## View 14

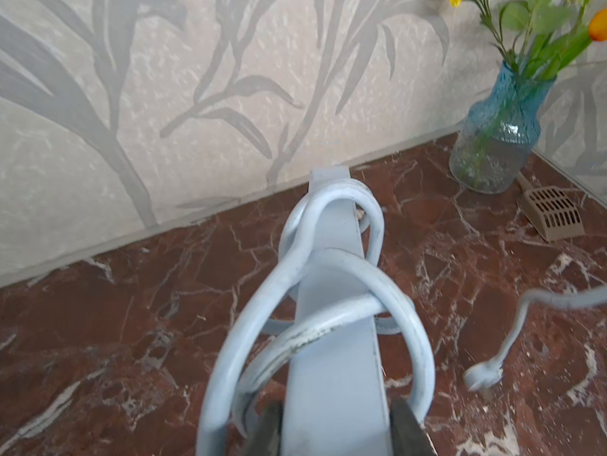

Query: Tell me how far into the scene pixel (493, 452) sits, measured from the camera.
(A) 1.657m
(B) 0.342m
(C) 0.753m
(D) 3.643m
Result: (B) 0.342m
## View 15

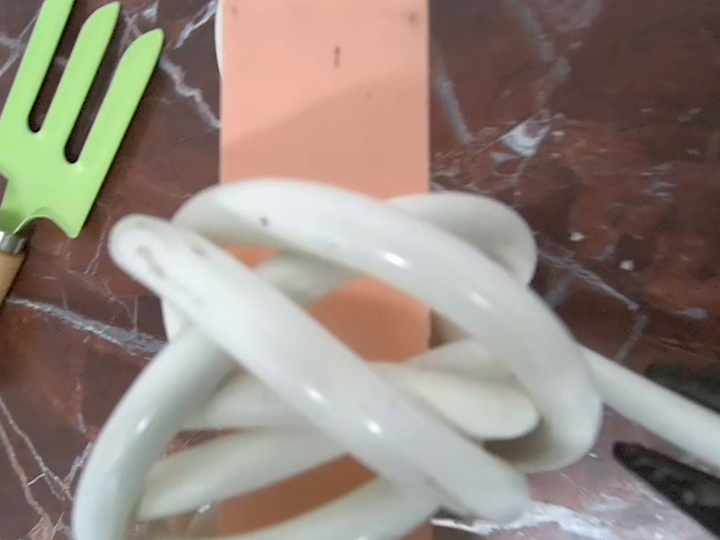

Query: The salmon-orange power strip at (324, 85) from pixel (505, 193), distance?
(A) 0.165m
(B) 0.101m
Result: (B) 0.101m
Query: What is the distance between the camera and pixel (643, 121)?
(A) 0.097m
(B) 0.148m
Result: (B) 0.148m
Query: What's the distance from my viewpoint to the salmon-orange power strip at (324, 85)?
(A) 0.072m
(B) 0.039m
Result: (A) 0.072m
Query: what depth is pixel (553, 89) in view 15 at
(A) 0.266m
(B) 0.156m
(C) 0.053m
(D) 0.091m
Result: (B) 0.156m
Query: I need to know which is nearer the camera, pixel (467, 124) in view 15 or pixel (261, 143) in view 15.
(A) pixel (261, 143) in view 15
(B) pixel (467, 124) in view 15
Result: (A) pixel (261, 143) in view 15
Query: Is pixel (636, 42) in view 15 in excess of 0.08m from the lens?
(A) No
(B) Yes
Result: (B) Yes
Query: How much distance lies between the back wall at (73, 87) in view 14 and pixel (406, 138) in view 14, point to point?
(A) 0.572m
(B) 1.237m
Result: (A) 0.572m
